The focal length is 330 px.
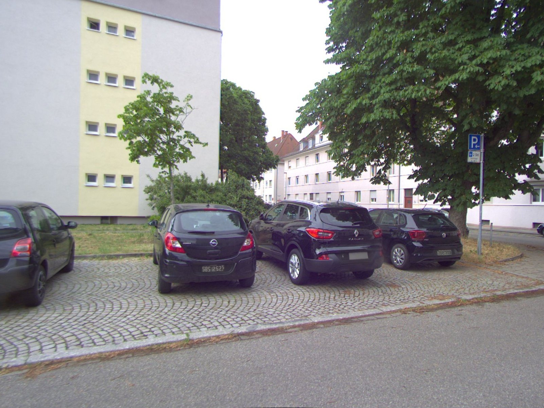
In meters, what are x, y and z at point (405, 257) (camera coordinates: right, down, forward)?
(3.23, 1.25, 7.95)

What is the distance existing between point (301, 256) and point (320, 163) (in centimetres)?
4638

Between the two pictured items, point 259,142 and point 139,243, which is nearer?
point 139,243

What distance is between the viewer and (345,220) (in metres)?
6.21

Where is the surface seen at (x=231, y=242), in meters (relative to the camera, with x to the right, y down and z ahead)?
(-0.70, 0.64, 5.82)

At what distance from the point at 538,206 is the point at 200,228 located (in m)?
26.8

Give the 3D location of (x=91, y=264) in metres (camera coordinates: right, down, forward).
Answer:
(-4.02, 1.30, 7.62)

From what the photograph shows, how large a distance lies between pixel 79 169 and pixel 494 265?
19679 millimetres

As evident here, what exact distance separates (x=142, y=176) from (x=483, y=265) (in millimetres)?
17789

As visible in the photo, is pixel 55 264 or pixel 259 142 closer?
pixel 55 264

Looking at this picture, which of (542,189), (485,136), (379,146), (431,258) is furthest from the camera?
(542,189)

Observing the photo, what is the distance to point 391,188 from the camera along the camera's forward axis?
121ft

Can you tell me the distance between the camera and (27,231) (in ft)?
15.6

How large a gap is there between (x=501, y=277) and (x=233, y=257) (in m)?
5.76

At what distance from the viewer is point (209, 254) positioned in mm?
5576

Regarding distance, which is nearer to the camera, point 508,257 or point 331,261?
point 331,261

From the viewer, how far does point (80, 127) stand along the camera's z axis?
18.9 metres

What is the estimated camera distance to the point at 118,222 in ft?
61.4

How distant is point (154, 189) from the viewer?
18.3m

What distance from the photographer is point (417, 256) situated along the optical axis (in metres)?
7.65

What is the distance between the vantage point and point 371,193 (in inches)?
1594

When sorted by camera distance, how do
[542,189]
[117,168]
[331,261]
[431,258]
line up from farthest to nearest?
[542,189]
[117,168]
[431,258]
[331,261]

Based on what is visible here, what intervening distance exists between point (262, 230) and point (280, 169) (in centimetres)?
6548
